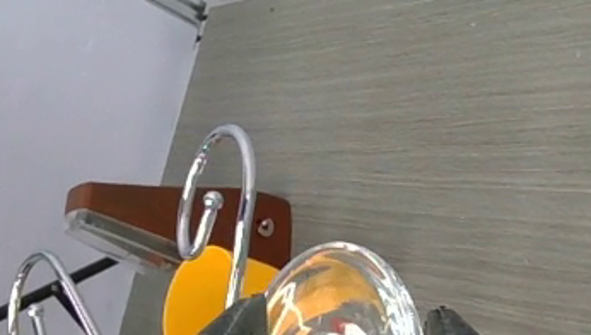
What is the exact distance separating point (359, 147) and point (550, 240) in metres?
0.22

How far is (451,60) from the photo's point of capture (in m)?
0.63

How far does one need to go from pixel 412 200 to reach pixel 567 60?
165mm

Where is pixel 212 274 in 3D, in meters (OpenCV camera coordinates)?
(-0.057, 0.075, 0.520)

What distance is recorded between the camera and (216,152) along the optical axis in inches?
33.48

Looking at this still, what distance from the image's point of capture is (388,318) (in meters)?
0.16

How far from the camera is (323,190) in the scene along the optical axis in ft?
2.29

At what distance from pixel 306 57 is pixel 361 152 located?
6.09 inches

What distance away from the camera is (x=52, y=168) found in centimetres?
89.5

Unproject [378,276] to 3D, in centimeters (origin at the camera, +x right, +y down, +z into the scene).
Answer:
(1.9, 2.5, 16.7)

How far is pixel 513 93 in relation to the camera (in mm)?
573

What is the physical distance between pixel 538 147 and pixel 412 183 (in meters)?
0.12

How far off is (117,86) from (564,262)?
0.63 metres

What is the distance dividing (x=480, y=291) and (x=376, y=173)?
0.529 ft

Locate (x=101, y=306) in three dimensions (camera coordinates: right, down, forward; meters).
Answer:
(-0.232, 0.169, 0.899)

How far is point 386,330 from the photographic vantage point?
16.2cm

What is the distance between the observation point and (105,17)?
0.94m

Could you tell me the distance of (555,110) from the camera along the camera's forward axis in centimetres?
54.0
